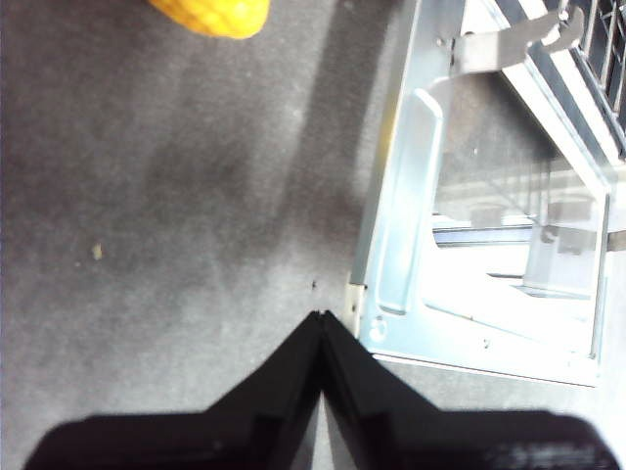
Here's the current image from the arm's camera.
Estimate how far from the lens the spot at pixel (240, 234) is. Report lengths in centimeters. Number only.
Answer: 16.0
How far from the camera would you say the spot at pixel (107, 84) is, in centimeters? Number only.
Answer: 12.5
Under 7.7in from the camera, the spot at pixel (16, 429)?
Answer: Yes.
